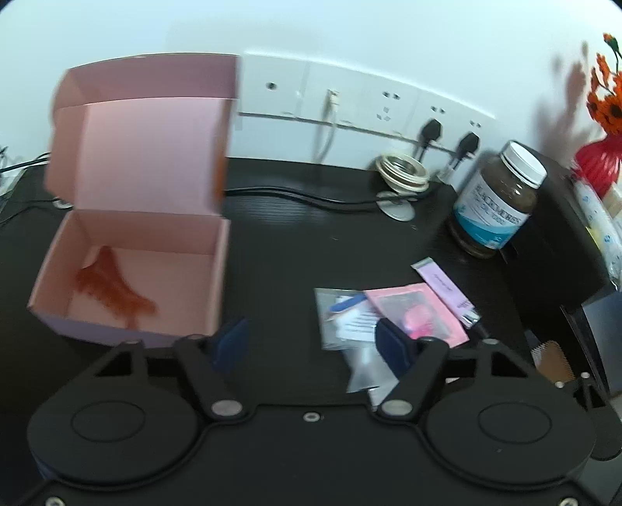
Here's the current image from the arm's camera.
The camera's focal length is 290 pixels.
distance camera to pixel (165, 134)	23 cm.
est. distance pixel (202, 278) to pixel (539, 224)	47 cm.
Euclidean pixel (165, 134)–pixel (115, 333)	18 cm.
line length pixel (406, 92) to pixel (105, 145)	39 cm.
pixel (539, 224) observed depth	34 cm.
